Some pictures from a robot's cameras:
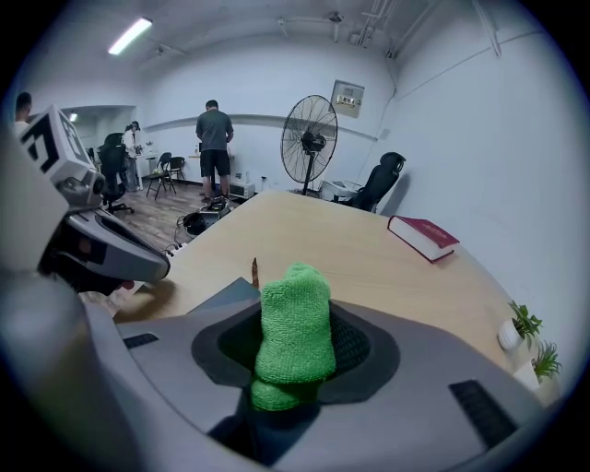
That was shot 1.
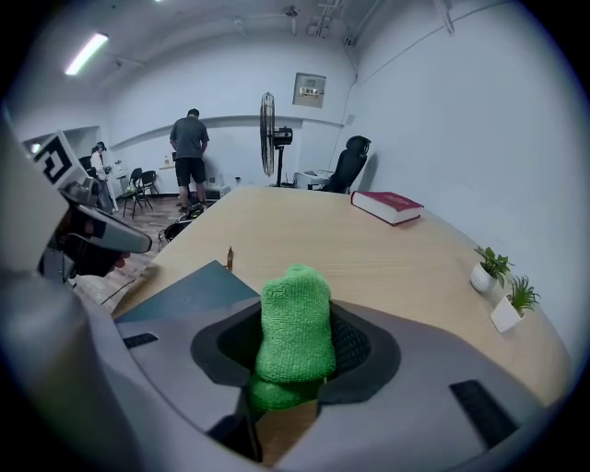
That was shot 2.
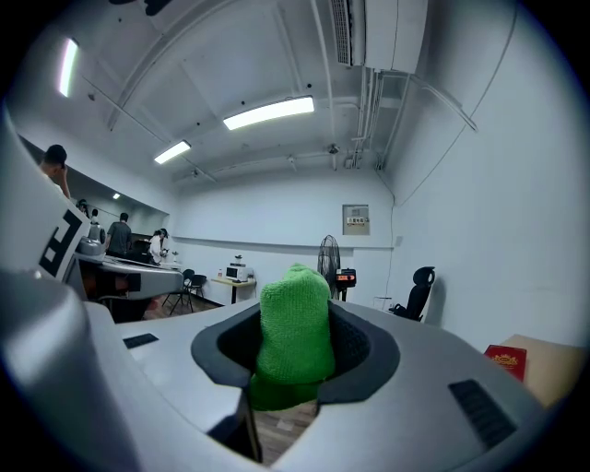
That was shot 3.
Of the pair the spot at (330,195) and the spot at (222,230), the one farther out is the spot at (222,230).
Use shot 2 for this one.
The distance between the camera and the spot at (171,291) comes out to 0.11 m.
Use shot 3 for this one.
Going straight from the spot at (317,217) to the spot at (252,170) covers 1.83 m.
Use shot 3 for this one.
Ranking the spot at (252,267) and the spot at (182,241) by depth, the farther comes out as the spot at (182,241).
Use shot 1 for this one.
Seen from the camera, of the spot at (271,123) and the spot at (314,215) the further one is the spot at (271,123).
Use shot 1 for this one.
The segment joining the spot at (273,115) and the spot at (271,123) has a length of 0.15 m.
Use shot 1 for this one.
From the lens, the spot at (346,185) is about 1.40 m away.
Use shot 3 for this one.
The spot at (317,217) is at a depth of 2.42 m.
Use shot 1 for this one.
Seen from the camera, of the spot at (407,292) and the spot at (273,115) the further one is the spot at (273,115).
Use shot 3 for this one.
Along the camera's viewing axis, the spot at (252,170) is 2.91 m out.
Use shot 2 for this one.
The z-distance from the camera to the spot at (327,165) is 2.17 m.
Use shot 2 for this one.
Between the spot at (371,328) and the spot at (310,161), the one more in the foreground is the spot at (371,328).
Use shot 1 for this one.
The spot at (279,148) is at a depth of 2.16 m.
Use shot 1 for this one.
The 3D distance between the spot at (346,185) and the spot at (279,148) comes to 1.42 m.
